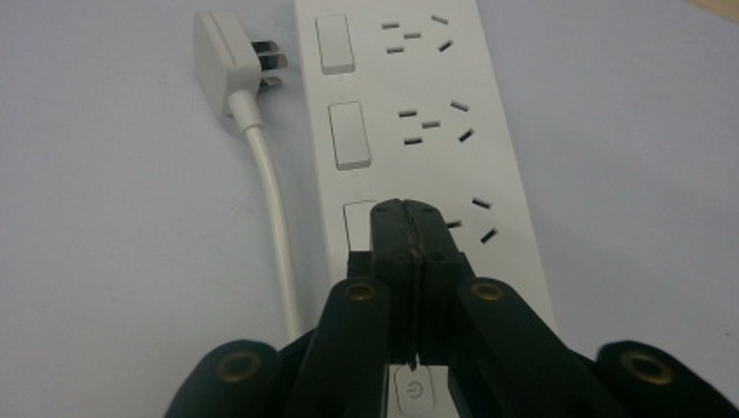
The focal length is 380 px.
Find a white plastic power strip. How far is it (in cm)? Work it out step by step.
Location: (412, 138)
Opposite edges: (319, 177), (513, 150)
Apparent span = sqrt((513 - 319)^2 + (177 - 150)^2) = 196 px
Actual span ≈ 8.2 cm
Distance = focal length * actual span / apparent span = 380 * 8.2 / 196 = 15.9 cm
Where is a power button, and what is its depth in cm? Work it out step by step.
Location: (413, 387)
Opposite edges: (398, 392), (431, 386)
Apparent span = sqrt((431 - 398)^2 + (392 - 386)^2) = 34 px
Actual span ≈ 1.2 cm
Distance = focal length * actual span / apparent span = 380 * 1.2 / 34 = 13.4 cm
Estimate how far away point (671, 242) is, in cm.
18.0
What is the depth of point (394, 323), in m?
0.08
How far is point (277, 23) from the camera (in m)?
0.20
